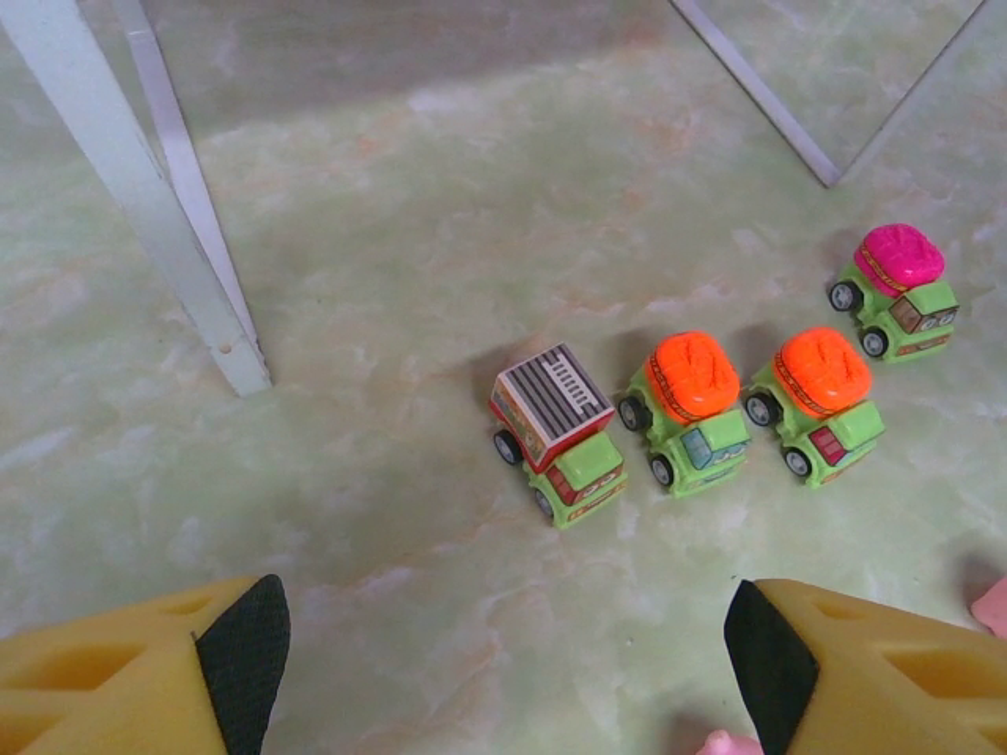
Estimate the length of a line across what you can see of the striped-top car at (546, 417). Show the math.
Physical size ≈ 5.6 cm
Edge pixels: (510, 368), (609, 500)
Size in the image = √((609 - 510)² + (500 - 368)²) = 165 px
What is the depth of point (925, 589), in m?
0.21
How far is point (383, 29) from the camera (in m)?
0.31
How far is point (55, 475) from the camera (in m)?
0.20
